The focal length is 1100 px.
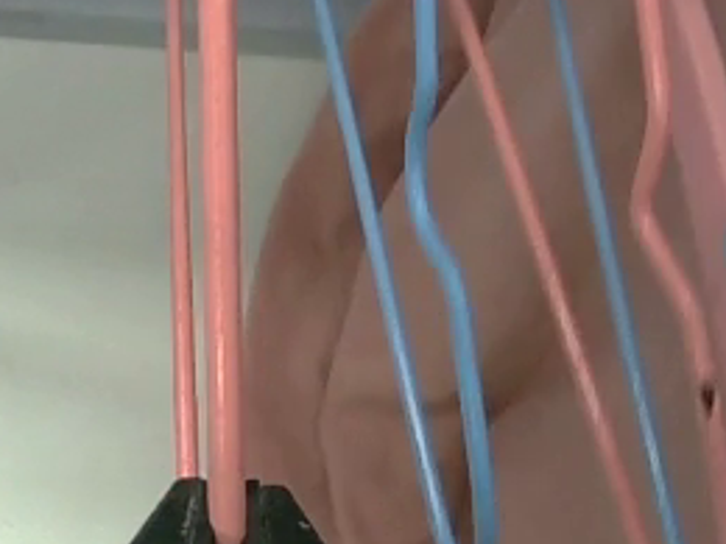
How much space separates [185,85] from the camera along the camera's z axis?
572 mm

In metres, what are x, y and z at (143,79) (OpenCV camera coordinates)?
(-0.116, -0.101, 0.578)

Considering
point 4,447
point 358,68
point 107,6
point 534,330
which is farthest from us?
point 107,6

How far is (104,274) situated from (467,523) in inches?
7.98

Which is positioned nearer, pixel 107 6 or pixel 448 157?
pixel 448 157

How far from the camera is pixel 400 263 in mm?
459

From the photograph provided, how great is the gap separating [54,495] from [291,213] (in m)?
0.164

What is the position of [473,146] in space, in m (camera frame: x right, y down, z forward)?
(0.040, -0.046, 0.422)

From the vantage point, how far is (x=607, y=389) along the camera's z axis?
366 millimetres

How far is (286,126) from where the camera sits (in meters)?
0.573

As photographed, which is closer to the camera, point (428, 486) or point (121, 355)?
point (428, 486)

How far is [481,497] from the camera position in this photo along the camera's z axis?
1.379ft

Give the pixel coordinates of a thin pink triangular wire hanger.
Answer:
(213,107)

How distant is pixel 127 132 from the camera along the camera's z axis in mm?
558

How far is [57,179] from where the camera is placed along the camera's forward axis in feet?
1.756

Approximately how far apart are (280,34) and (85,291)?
0.629 feet

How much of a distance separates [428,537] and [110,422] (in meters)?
0.145

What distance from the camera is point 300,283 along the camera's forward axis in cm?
49.7
